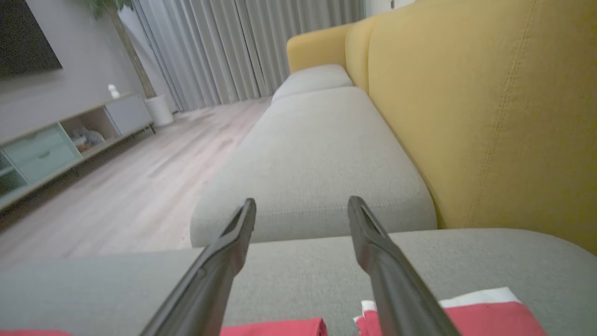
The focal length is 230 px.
> I want to know how far the low cabinet at [56, 139] is from the camera. In cm, please. Just the number.
170.0
> How much is the distance from the yellow backrest at [489, 107] to the point at [131, 203]? In cm, please. Just the number.
166.9
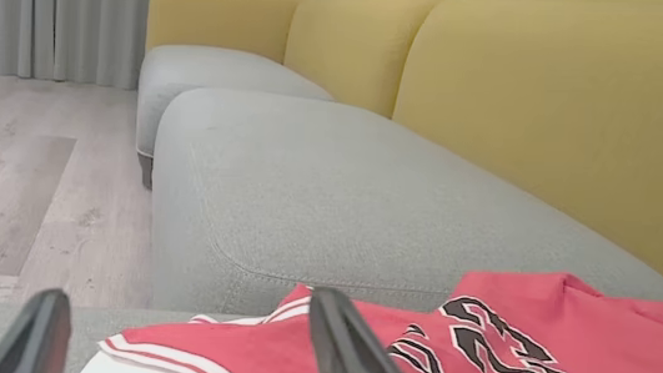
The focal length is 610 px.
> I want to know how far the point at [453, 80] is from the camera. In cm, please. Just the number.
144.3
> How much is the distance from the point at [453, 80] to the point at [656, 185]? In cm, please. Just the number.
61.7
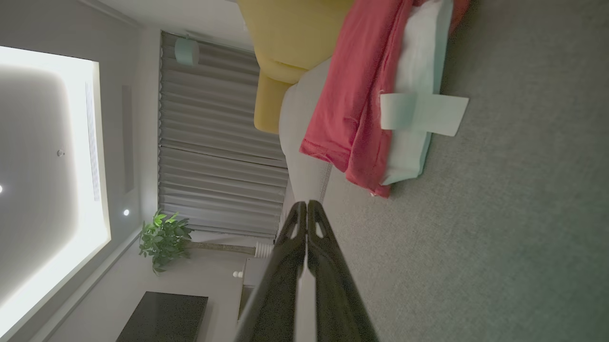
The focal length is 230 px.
> I want to know how far the garment at [376, 95] is from the camera. In cm, please. Just the number.
18.5
> How much is the distance from the point at [190, 181] to the garment at [376, 95]? In cm, please. Just the number.
407.9
